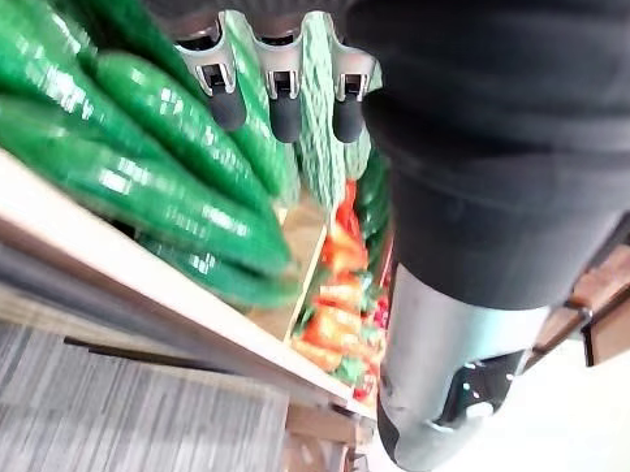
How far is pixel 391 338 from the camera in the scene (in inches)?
3.94

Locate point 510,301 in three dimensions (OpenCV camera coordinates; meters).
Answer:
(0.037, 0.012, 0.072)

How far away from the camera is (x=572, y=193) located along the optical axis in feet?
0.181

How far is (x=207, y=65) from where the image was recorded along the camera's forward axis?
5.35 inches

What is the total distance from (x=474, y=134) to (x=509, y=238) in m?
0.019

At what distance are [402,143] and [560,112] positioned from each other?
21mm

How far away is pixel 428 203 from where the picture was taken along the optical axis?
0.220 ft

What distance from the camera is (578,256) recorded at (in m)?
0.066

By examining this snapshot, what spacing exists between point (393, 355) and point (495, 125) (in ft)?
0.216

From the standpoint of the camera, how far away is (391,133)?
6.3cm

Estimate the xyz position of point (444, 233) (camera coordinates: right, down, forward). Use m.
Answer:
(0.023, -0.001, 0.068)

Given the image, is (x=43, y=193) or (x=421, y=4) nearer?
(x=421, y=4)

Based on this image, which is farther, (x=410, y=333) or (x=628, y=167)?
(x=410, y=333)

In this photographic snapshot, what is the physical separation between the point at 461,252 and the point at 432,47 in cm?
3.5

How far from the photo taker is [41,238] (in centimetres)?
9.3

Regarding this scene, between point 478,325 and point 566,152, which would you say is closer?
point 566,152

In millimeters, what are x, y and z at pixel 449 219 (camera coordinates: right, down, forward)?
(23, -3, 66)

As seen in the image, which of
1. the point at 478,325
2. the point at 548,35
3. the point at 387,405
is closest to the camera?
the point at 548,35

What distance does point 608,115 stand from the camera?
5.0 cm

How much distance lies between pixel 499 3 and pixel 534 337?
0.221 feet

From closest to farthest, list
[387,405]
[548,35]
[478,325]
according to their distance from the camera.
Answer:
1. [548,35]
2. [478,325]
3. [387,405]

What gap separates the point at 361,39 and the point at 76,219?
8.1 centimetres

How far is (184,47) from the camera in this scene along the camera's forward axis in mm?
113
